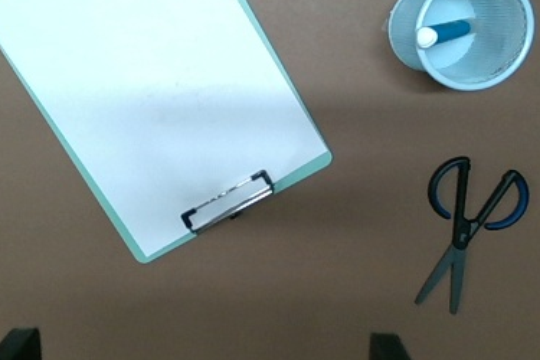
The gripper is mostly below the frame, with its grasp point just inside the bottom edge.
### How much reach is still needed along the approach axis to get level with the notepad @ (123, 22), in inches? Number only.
14.6

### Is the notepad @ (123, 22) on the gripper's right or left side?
left

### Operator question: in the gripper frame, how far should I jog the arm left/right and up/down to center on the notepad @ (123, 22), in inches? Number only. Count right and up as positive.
[-4.0, 5.1]

